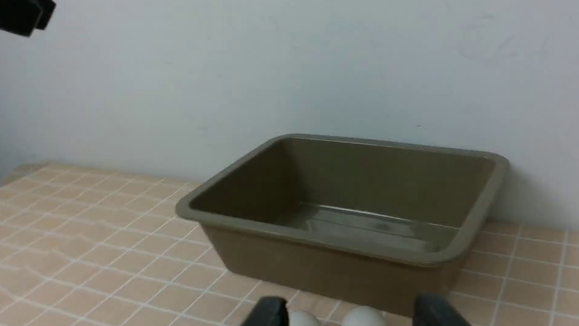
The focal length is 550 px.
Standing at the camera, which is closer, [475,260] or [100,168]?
[475,260]

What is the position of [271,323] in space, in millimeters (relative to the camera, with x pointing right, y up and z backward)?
(-3, -29, -100)

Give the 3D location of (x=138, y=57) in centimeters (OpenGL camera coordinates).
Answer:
(-21.4, 14.9, -82.1)

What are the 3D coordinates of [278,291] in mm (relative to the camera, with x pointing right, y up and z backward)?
(-12, -134, -574)

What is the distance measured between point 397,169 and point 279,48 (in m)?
0.209

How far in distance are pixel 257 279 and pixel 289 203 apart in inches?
6.31

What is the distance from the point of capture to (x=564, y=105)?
1.823ft

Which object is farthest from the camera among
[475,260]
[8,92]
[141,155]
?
[8,92]

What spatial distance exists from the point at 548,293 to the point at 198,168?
536 millimetres

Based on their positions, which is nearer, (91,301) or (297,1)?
(91,301)

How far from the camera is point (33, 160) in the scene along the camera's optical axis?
1064mm

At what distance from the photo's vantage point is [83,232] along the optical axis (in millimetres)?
751

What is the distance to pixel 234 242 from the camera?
0.569m

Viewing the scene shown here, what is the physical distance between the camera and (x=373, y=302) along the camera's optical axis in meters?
0.519

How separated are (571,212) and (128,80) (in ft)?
2.076

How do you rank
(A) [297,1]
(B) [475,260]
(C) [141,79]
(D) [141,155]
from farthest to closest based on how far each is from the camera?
(D) [141,155] > (C) [141,79] > (A) [297,1] > (B) [475,260]

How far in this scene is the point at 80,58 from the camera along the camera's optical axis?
0.881 metres

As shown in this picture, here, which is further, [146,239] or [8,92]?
[8,92]

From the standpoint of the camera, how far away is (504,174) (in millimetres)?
553

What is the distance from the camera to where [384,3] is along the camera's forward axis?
0.606 metres

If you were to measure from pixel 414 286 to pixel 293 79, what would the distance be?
1.097ft

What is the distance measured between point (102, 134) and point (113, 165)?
5.6 centimetres

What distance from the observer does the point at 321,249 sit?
499 mm
